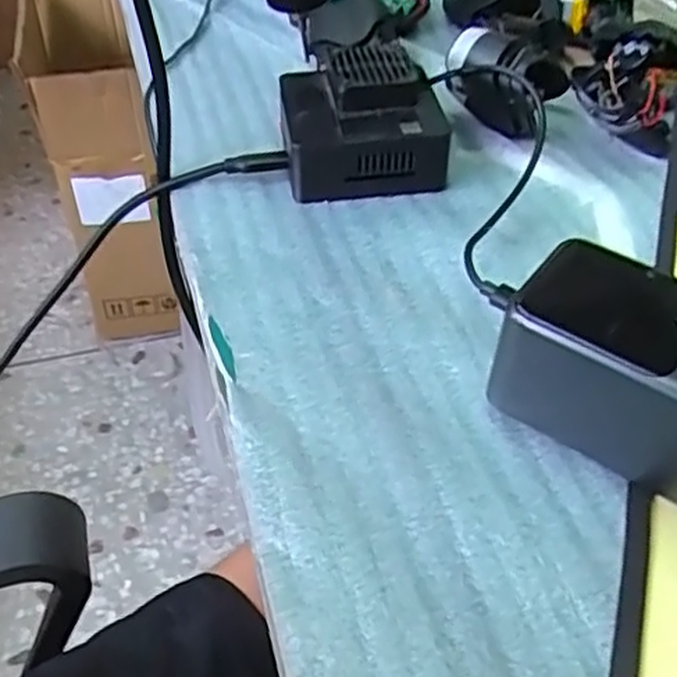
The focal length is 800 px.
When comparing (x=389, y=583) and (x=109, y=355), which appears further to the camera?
(x=109, y=355)

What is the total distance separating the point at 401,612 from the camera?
0.241 m

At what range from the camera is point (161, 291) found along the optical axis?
1.335 meters

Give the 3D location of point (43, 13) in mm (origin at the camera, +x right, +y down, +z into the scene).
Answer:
(-475, -524, 1301)

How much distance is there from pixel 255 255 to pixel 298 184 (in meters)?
0.047

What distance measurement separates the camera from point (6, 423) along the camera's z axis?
1.301m

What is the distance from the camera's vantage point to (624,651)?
232mm

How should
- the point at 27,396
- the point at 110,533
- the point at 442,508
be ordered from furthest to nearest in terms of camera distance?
the point at 27,396 → the point at 110,533 → the point at 442,508

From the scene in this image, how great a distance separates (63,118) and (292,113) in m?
0.791

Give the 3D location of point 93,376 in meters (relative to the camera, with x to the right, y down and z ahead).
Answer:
(-0.416, 0.064, 1.349)

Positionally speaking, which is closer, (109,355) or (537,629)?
(537,629)

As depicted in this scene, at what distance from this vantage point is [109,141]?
1.113 m

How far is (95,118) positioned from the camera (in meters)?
1.075

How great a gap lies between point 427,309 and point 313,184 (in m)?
0.092

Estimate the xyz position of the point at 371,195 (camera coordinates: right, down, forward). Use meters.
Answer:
(0.016, -0.070, 0.393)

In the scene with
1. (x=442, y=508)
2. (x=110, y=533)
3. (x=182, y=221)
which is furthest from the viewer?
(x=110, y=533)

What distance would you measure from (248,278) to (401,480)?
12.5 cm

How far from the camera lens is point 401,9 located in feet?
1.744

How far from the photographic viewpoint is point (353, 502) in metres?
0.269

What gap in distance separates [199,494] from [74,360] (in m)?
0.377

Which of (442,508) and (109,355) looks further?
(109,355)

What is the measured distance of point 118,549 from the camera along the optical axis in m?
1.100

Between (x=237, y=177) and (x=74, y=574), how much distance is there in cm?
24.4
